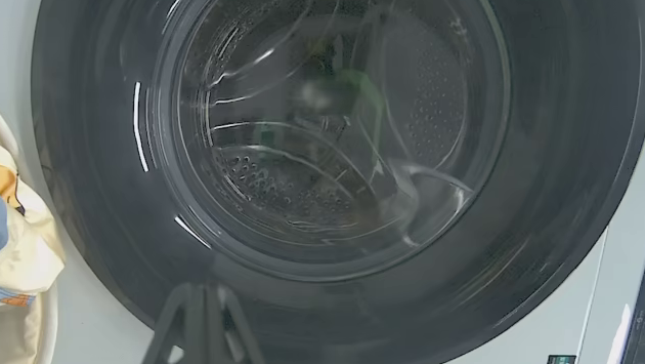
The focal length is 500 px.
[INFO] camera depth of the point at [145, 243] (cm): 44.5
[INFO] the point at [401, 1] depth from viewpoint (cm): 45.7
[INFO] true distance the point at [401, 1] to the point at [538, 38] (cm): 10.8
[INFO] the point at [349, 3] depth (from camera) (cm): 46.6
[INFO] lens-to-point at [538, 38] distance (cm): 44.0
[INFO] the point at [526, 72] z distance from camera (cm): 44.9
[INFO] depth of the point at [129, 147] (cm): 43.8
